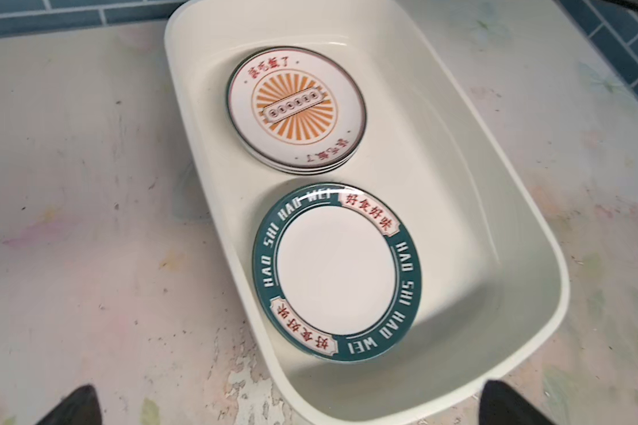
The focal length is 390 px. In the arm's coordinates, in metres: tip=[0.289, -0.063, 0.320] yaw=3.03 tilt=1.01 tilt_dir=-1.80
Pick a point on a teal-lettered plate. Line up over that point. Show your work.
Teal-lettered plate: at (335, 255)
Where the gripper would land: (222, 415)
Gap right in the image ≈ 0.108 m
Gap up in the image ≈ 0.138 m
Image right, in the arm's axes = (cos(yaw), sin(yaw)) = (cos(3.03), sin(3.03)) = (-0.994, 0.111)
Image up, in the arm's axes = (-sin(yaw), cos(yaw)) = (-0.111, -0.994)
Move = gap right × image right + gap up × image up = 0.108 × (-0.994, 0.111) + 0.138 × (-0.111, -0.994) = (-0.123, -0.125) m
Target = tip + move = (0.289, -0.063) + (-0.123, -0.125) = (0.166, -0.188) m
Length of the move = √((-0.123)² + (-0.125)²) = 0.175 m
Lined up before the move (within 0.02 m)? 0.175 ≥ 0.02, so no
